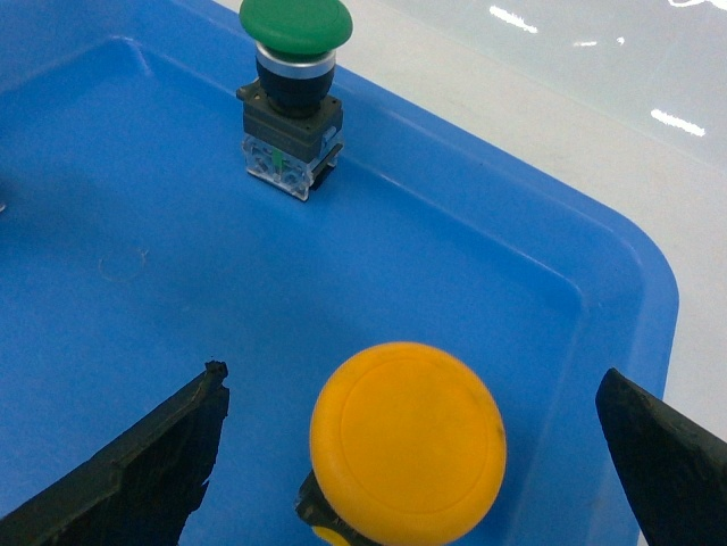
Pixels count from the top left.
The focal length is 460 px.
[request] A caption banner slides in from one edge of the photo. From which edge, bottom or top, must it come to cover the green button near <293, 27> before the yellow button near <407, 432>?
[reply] top
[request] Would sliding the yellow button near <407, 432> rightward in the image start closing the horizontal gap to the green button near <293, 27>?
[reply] no
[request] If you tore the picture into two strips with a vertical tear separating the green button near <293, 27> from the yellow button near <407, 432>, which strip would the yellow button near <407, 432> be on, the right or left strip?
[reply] right
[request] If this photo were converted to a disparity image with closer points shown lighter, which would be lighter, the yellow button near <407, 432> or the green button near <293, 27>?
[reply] the yellow button
